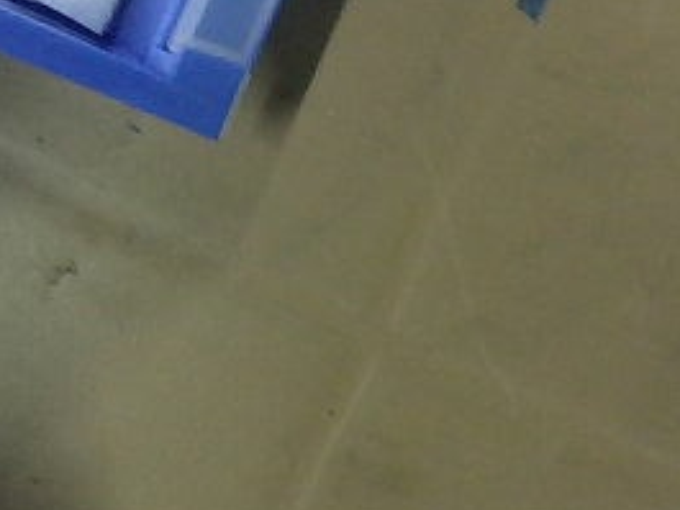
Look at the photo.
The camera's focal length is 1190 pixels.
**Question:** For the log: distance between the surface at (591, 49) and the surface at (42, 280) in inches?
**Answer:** 9

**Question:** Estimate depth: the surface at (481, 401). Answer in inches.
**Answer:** 19

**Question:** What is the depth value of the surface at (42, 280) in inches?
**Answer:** 18

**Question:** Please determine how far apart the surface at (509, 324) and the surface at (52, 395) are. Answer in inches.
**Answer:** 7

